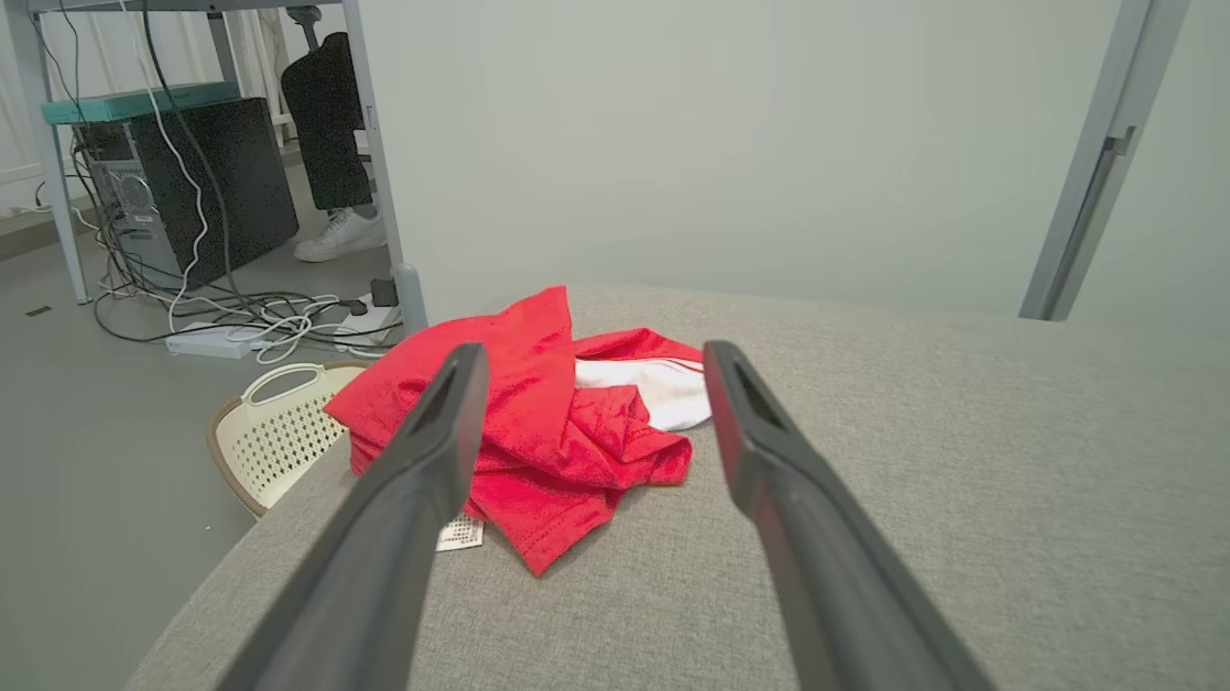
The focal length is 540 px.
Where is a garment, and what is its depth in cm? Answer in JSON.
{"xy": [317, 78], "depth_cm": 156.7}
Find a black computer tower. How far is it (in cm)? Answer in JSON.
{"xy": [147, 194], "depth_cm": 135.5}
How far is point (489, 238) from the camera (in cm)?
90.6
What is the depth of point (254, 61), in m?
3.041
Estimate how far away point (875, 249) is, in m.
0.755
